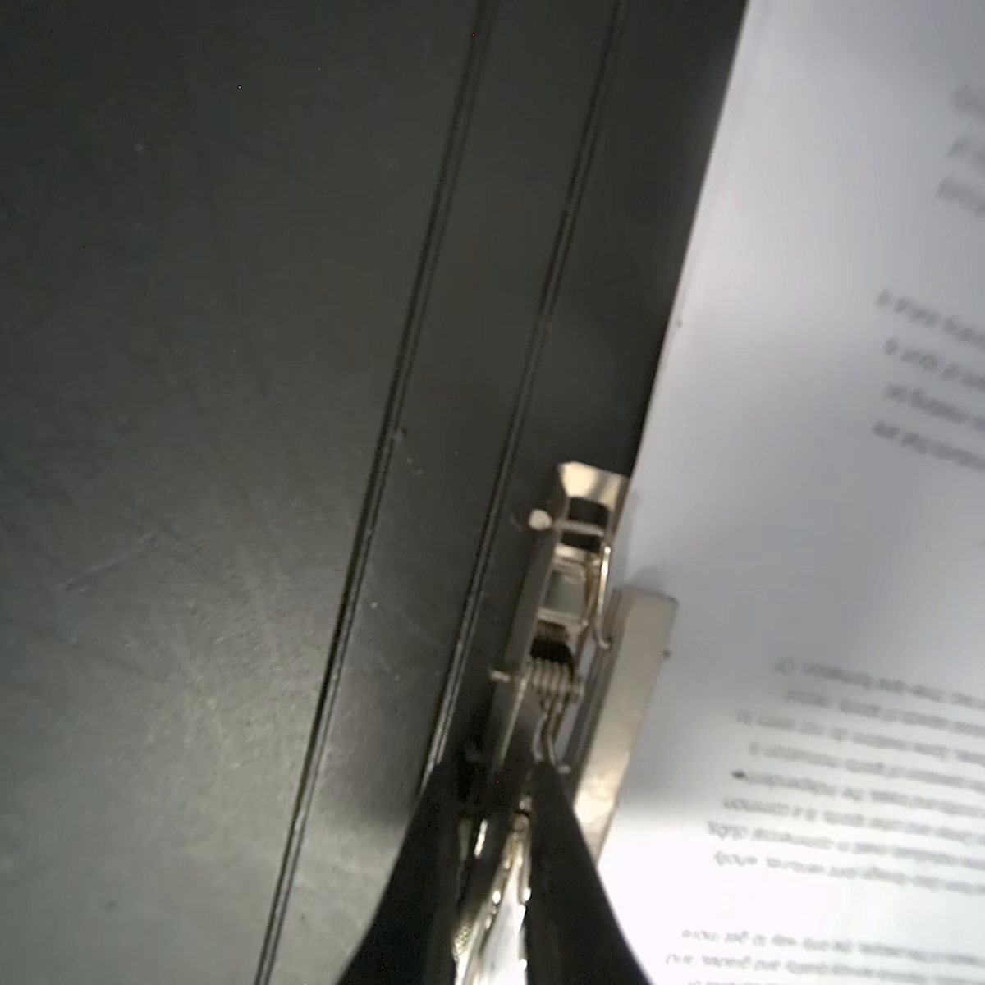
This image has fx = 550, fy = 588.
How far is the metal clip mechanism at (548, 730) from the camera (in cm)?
9.8
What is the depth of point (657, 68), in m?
0.087
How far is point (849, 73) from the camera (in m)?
0.089
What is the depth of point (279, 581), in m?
0.096
